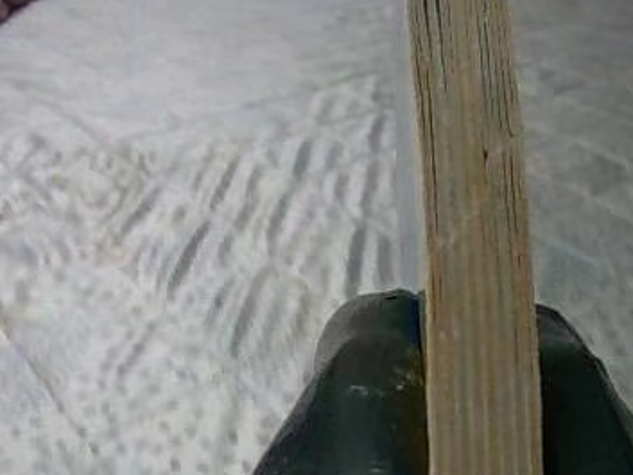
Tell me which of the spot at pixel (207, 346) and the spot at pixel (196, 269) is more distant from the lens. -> The spot at pixel (196, 269).
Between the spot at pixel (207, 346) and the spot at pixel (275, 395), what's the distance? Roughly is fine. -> 3 inches.
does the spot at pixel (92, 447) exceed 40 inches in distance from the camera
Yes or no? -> No.
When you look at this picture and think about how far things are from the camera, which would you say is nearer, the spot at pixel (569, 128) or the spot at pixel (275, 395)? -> The spot at pixel (275, 395).
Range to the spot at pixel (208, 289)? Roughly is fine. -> 23 inches.
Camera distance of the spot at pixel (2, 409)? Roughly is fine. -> 19 inches.
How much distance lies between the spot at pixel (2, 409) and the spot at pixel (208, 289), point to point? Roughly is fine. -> 7 inches.
